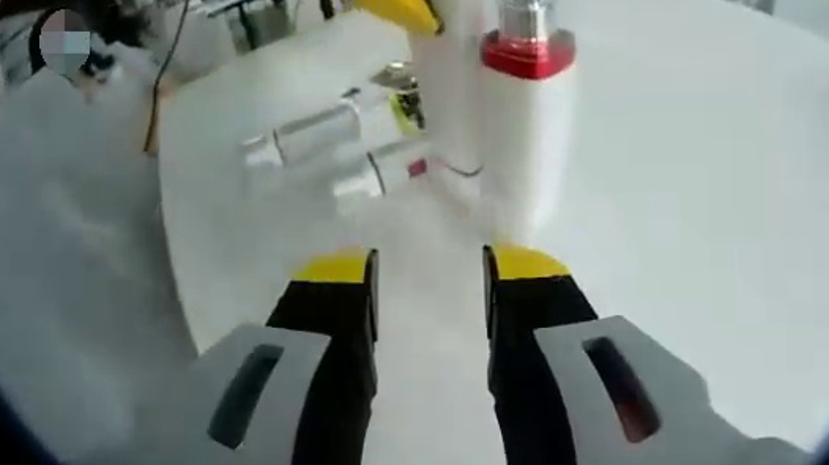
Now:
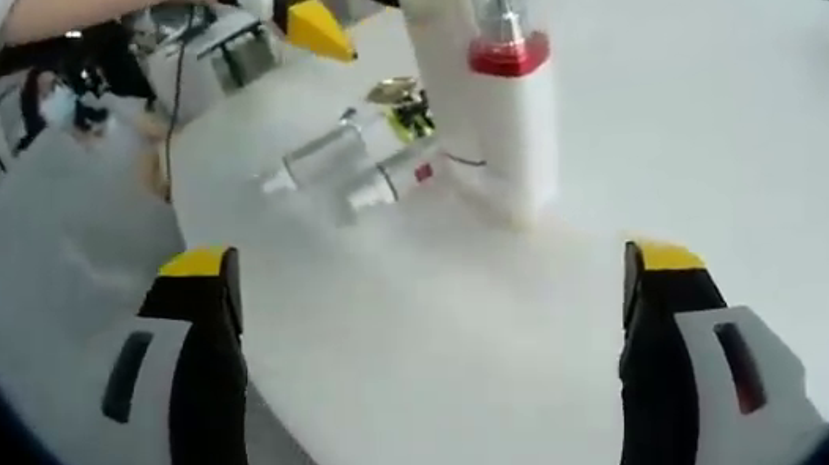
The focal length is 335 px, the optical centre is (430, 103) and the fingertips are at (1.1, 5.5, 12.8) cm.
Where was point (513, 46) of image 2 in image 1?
[534, 43]
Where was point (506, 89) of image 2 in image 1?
[519, 91]
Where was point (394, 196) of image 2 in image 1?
[381, 189]
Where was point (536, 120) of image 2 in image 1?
[547, 130]
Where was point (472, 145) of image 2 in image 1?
[469, 150]
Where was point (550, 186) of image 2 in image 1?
[550, 204]
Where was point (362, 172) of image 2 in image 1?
[352, 157]
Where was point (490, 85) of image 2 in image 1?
[502, 85]
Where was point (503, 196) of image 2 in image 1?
[497, 208]
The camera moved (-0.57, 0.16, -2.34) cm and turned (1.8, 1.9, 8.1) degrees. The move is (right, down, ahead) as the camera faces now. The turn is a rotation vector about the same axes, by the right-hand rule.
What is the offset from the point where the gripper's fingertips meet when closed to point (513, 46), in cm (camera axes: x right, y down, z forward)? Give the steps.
Same point in image 1: (534, 43)
Lens distortion: small
Corrected for the turn = (534, 43) rotated by (-1.8, -1.9, -8.1) degrees = (513, 41)
Disparity in y = 41 − 46 = -5 px, too small to triangulate
Depth by eye ≈ 15.9 cm
Right of the camera ≈ 4.1 cm
Down from the camera ≈ -2.8 cm
From the fingertips = (right, down, depth) − fingertips = (4.1, -2.8, 15.9) − (1.1, 5.5, 12.8) = (3.0, -8.3, 3.1) cm
Between the fingers? no
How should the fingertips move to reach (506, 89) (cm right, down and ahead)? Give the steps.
Same point in image 1: (519, 91)
Lens distortion: small
Corrected for the turn = (519, 91) rotated by (-1.8, -1.9, -8.1) degrees = (505, 90)
Disparity in x = 505 − 506 = -1 px, too small to triangulate
Depth by eye ≈ 16.5 cm
Right of the camera = (x − centre x) × depth / focal length = (506 − 430) × 16.5 / 335 = 3.7 cm
Down from the camera = (y − centre y) × depth / focal length = (89 − 103) × 16.5 / 335 = -0.7 cm
From the fingertips = (right, down, depth) − fingertips = (3.7, -0.7, 16.5) − (1.1, 5.5, 12.8) = (2.6, -6.2, 3.7) cm
Between the fingers? no
